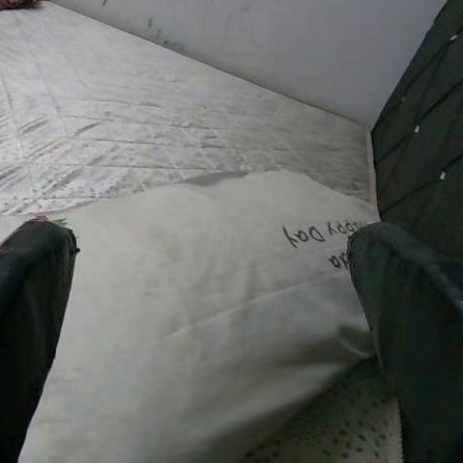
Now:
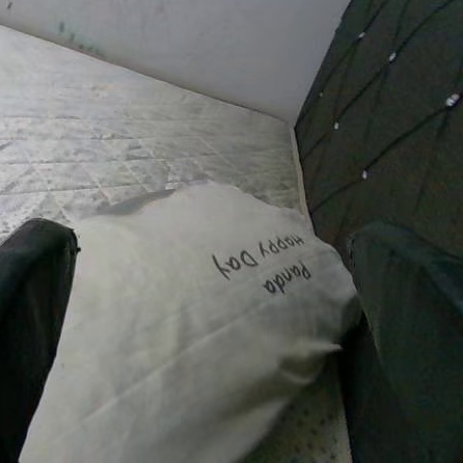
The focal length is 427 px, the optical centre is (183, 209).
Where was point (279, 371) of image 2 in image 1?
[338, 336]
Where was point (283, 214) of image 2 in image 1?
[353, 202]
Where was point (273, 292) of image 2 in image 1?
[338, 266]
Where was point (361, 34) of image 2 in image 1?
[454, 36]
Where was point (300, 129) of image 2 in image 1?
[377, 132]
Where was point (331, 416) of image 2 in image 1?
[384, 400]
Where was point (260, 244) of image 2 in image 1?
[328, 224]
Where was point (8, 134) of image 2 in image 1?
[97, 115]
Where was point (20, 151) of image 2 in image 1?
[107, 130]
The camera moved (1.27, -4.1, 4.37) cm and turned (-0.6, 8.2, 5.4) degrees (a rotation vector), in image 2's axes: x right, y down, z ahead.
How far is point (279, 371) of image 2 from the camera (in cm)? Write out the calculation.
In image 1: (338, 336)
Lens distortion: small
With the camera's turn undone = (338, 336) rotated by (0.6, -8.2, -5.4) degrees = (282, 314)
Shift in y = 314 - 371 = -57 px
Pixels from centre = 314 - 209 = 105 px
Depth = (focal length × move down - pixels from centre × move ahead) / shift = (427 × (-4.1) - 105 × 4.37) / (-57) = (-1750.7 - 458.85) / (-57) = -2209.55 / (-57) = 38.8 cm
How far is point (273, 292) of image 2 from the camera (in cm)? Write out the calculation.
In image 1: (338, 266)
Lens distortion: small
With the camera's turn undone = (338, 266) rotated by (0.6, -8.2, -5.4) degrees = (276, 248)
Shift in y = 248 - 292 = -44 px
Pixels from centre = 248 - 209 = 39 px
Depth = (focal length × move down - pixels from centre × move ahead) / shift = (427 × (-4.1) - 39 × 4.37) / (-44) = (-1750.7 - 170.43) / (-44) = -1921.13 / (-44) = 43.7 cm
